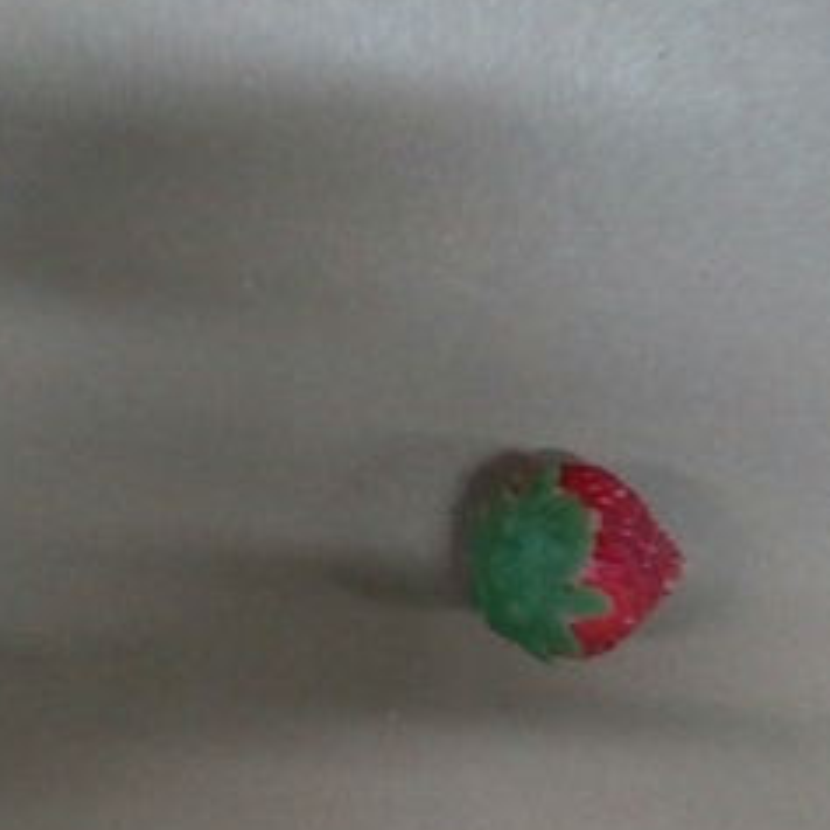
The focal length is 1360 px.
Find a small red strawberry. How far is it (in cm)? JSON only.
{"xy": [576, 558], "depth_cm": 22.4}
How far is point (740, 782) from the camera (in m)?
0.25
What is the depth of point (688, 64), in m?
0.22
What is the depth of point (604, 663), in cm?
24.4
